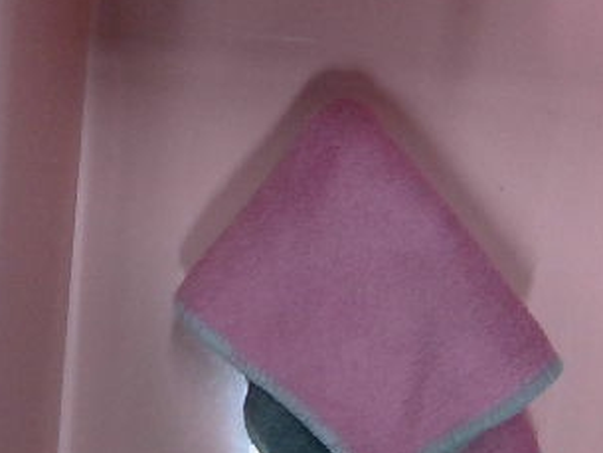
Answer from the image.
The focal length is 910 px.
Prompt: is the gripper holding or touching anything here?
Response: A dark rounded part that may be the gripper shows at the bottom edge against the cloth, but it's not clear whether it's gripping it.

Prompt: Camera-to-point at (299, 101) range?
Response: 330mm.

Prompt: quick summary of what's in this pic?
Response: A folded pink cloth with grey-blue edging in front of a pale pink surface, with a dark rounded object partly visible below it.

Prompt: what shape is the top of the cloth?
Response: a rounded, pointed corner

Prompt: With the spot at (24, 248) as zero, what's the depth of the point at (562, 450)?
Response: 88mm.

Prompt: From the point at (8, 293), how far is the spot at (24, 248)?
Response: 16mm.

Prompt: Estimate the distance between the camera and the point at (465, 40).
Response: 327mm.

